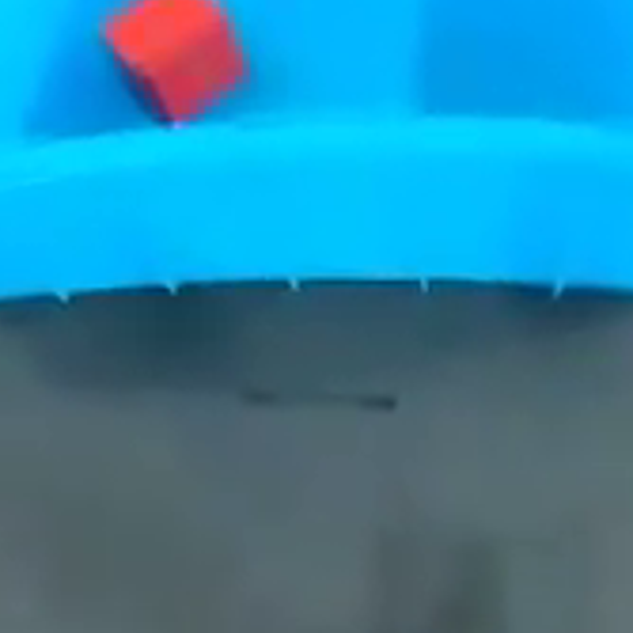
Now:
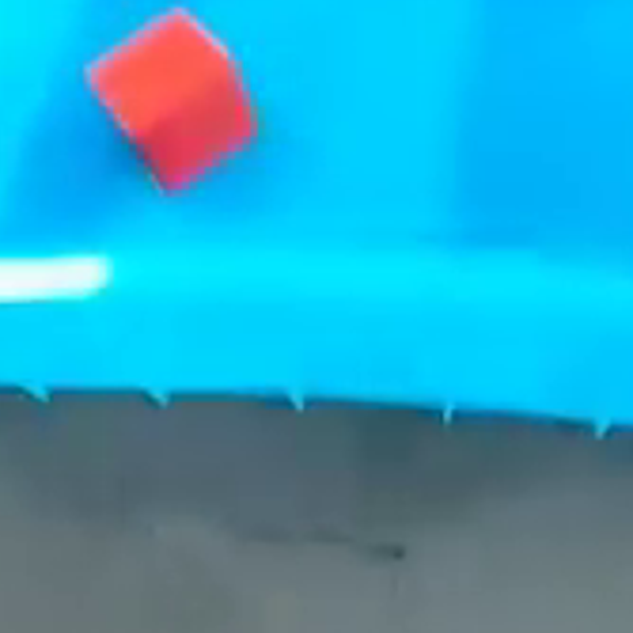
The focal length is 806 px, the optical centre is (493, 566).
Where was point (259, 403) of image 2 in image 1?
[260, 289]
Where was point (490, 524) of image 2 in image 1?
[468, 378]
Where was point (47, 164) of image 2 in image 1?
[63, 106]
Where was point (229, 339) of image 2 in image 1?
[236, 214]
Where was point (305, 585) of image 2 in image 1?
[305, 440]
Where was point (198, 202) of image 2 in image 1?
[198, 135]
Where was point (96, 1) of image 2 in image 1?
out of view
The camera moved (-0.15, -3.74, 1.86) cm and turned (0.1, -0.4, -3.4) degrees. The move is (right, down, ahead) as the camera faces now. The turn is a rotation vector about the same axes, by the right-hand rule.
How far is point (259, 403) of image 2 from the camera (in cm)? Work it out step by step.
Match in image 1: (260, 289)
Lens distortion: too large to triangulate
Estimated depth ≈ 17.7 cm
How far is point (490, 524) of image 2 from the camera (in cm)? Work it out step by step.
Match in image 1: (468, 378)
Lens distortion: small
With the camera's turn undone = (468, 378) rotated by (-0.1, 0.4, 3.4) degrees = (485, 379)
Shift in y = 379 - 524 = -145 px
Pixels from centre = 379 - 566 = -187 px
Depth = (focal length · move down - pixels from centre · move ahead) / shift = (806 · (-3.74) - (-187) · 1.86) / (-145) = (-3014.44 - (-347.82)) / (-145) = -2666.62 / (-145) = 18.4 cm
